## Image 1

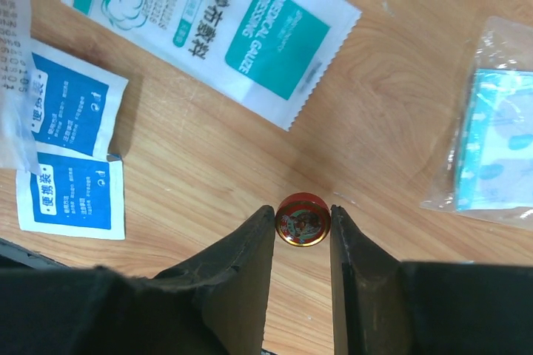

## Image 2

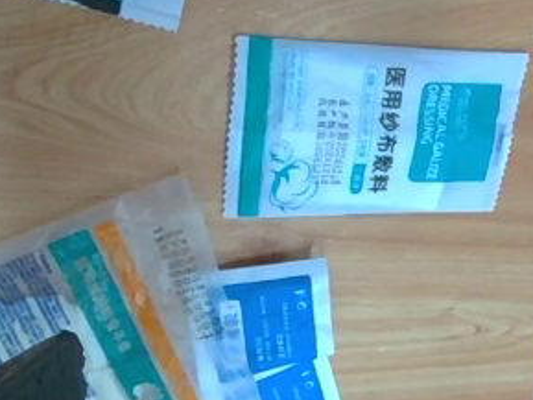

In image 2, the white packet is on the right.
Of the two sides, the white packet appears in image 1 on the left.
